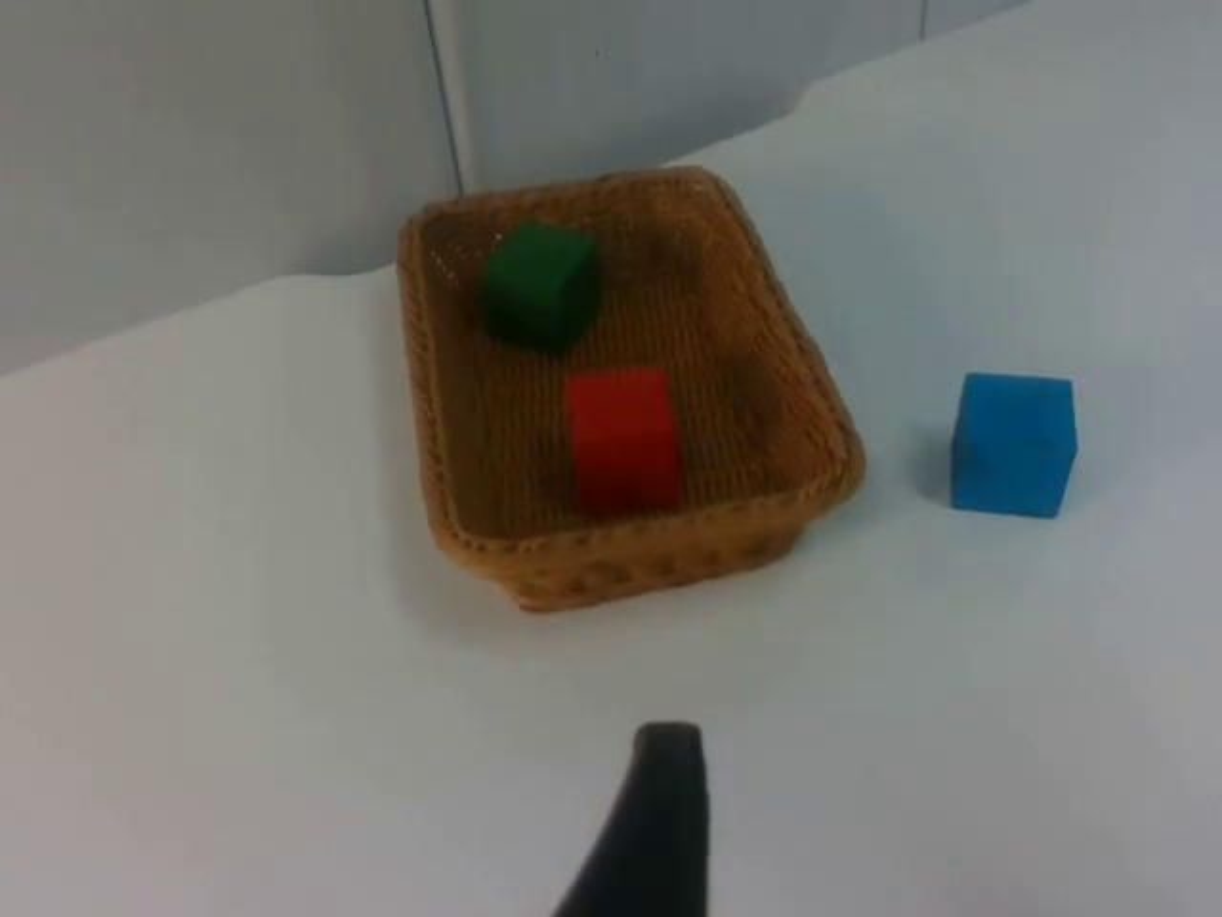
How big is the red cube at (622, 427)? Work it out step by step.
True span: about 6.9 cm
Edge pixels: (617, 371), (631, 511)
Apparent span = sqrt((631 - 617)^2 + (511 - 371)^2) = 141 px
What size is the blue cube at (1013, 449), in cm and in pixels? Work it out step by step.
True span: about 6.6 cm
Edge pixels: (1008, 512), (1020, 377)
Apparent span = sqrt((1020 - 1008)^2 + (512 - 377)^2) = 136 px
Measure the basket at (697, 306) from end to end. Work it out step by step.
True span: about 19.5 cm
Edge pixels: (417, 423), (812, 344)
Apparent span = sqrt((812 - 417)^2 + (423 - 344)^2) = 403 px
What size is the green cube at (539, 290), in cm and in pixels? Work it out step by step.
True span: about 6.8 cm
Edge pixels: (526, 346), (555, 227)
Apparent span = sqrt((555 - 526)^2 + (346 - 227)^2) = 122 px
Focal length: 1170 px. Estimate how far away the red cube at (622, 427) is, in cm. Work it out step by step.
Distance = focal length * true span / apparent span = 1170 * 6.9 / 141 = 57.3 cm
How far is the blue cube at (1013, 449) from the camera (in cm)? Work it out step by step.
Distance = focal length * true span / apparent span = 1170 * 6.6 / 136 = 56.8 cm
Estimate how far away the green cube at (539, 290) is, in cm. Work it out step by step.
Distance = focal length * true span / apparent span = 1170 * 6.8 / 122 = 65.2 cm
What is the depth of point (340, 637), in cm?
54.5
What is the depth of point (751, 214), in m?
0.775
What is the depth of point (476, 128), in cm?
76.4
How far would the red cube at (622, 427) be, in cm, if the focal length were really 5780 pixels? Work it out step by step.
Distance = focal length * true span / apparent span = 5780 * 6.9 / 141 = 282.9 cm
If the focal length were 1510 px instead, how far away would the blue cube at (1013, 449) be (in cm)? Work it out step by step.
Distance = focal length * true span / apparent span = 1510 * 6.6 / 136 = 73.3 cm
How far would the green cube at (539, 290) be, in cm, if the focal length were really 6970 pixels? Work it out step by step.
Distance = focal length * true span / apparent span = 6970 * 6.8 / 122 = 388.5 cm
